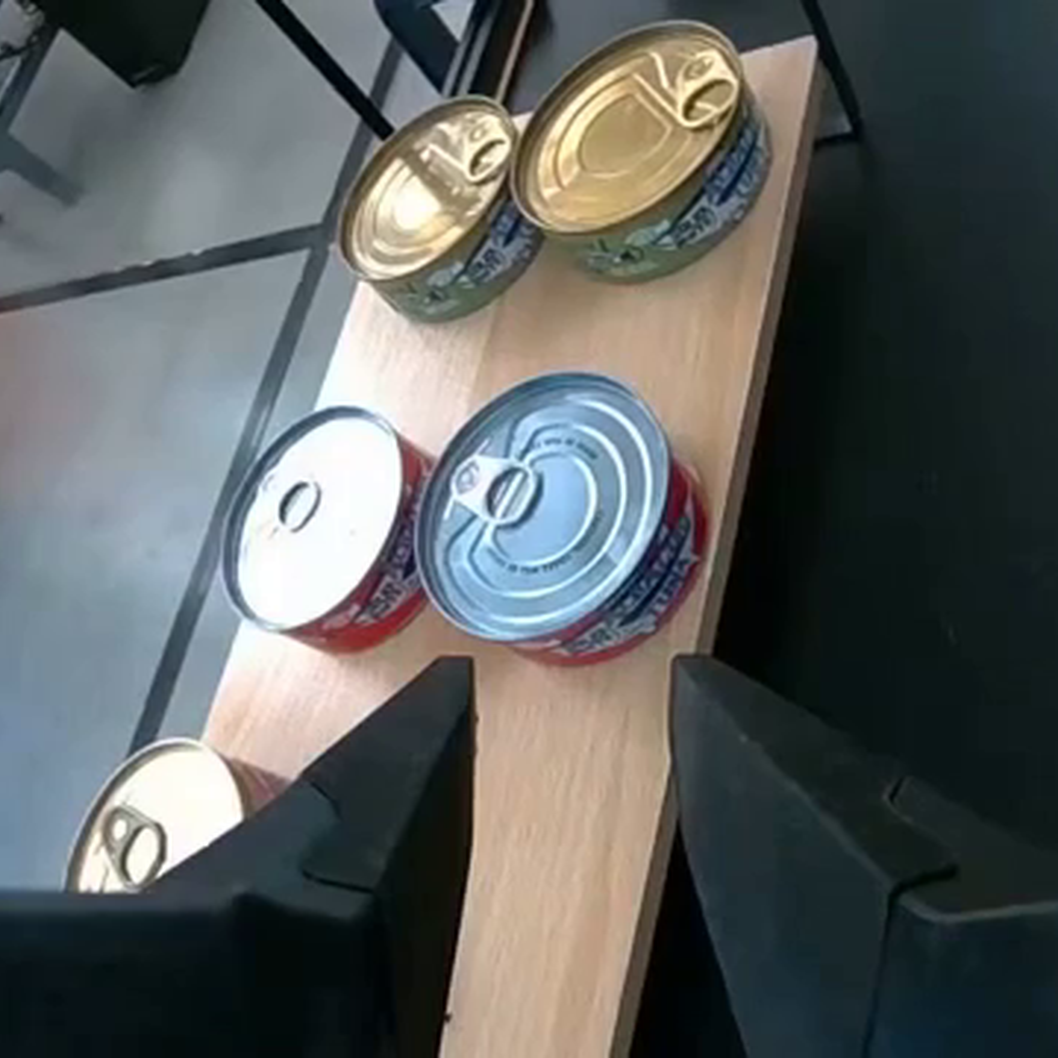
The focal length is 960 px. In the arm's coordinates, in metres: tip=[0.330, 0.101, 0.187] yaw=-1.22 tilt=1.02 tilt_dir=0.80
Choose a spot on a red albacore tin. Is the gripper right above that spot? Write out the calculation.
Red albacore tin: at (318, 542)
Where the gripper would land: (965, 917)
Offset right in the picture ~ -0.161 m
Offset up in the picture ~ 0.125 m
Picture right, in the arm's axes = (cos(yaw), sin(yaw)) = (cos(-1.22), sin(-1.22)) = (0.344, -0.939)
Picture up, in the arm's axes = (-sin(yaw), cos(yaw)) = (0.939, 0.344)
Move = offset right * picture right + offset up * picture up = -0.161 * (0.344, -0.939) + 0.125 * (0.939, 0.344) = (0.062, 0.194) m
Target = tip + move = (0.330, 0.101) + (0.062, 0.194) = (0.392, 0.295) m
Length of the move = sqrt(0.062**2 + 0.194**2) = 0.204 m
Lined up (within 0.02 m)? 0.204 >= 0.02, so no
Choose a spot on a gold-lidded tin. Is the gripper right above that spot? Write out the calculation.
Gold-lidded tin: at (442, 245)
Where the gripper would land: (965, 917)
Offset right in the picture ~ -0.113 m
Offset up in the picture ~ 0.239 m
Picture right, in the arm's axes = (cos(yaw), sin(yaw)) = (cos(-1.22), sin(-1.22)) = (0.344, -0.939)
Picture up, in the arm's axes = (-sin(yaw), cos(yaw)) = (0.939, 0.344)
Move = offset right * picture right + offset up * picture up = -0.113 * (0.344, -0.939) + 0.239 * (0.939, 0.344) = (0.186, 0.188) m
Target = tip + move = (0.330, 0.101) + (0.186, 0.188) = (0.516, 0.289) m
Length of the move = sqrt(0.186**2 + 0.188**2) = 0.264 m
Lined up (within 0.02 m)? 0.264 >= 0.02, so no
